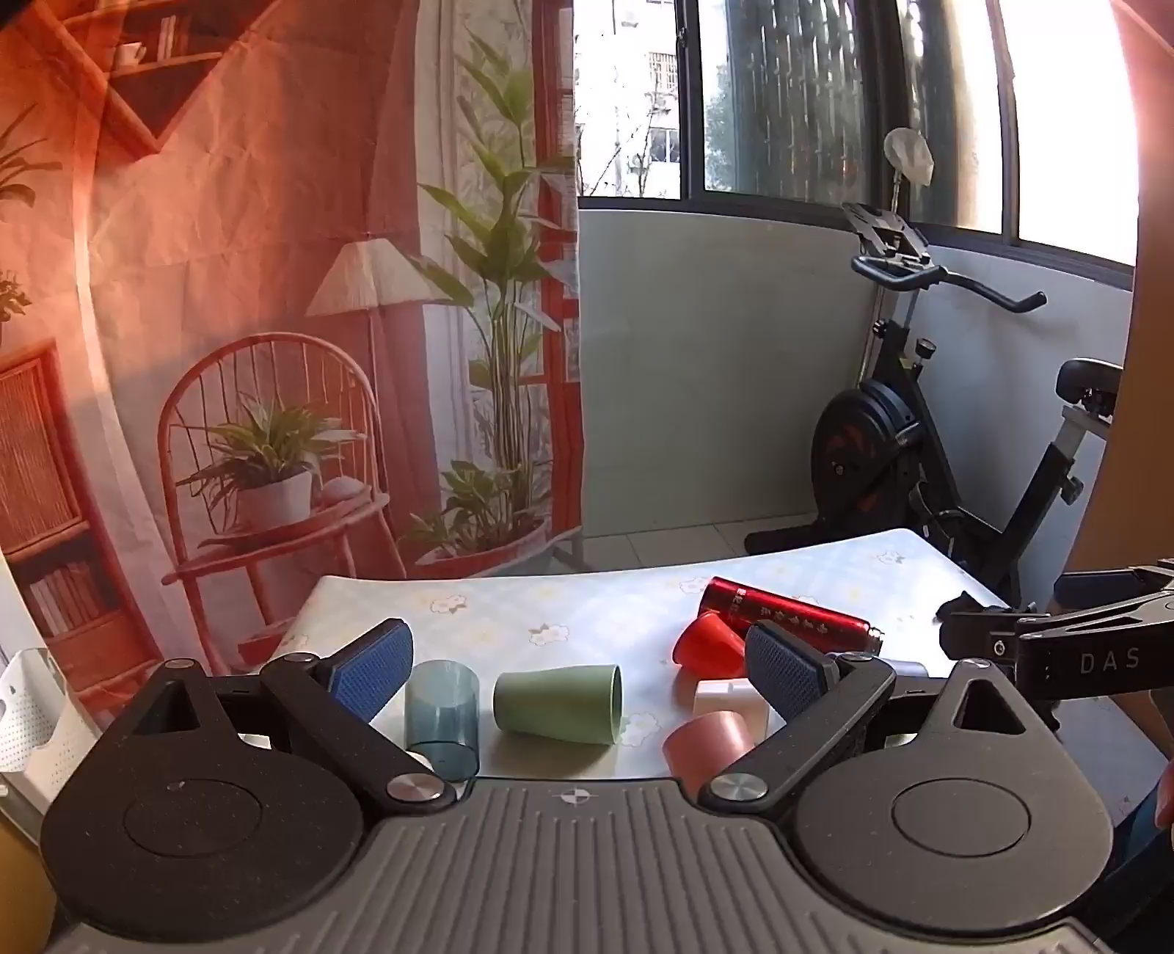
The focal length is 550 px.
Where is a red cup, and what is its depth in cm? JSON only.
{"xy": [711, 650], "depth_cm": 49.5}
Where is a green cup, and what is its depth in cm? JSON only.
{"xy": [572, 704], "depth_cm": 42.6}
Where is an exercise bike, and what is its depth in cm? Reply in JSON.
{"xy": [882, 472], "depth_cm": 126.1}
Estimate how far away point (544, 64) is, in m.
0.879
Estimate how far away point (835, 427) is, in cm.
147.4
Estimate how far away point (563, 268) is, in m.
1.108
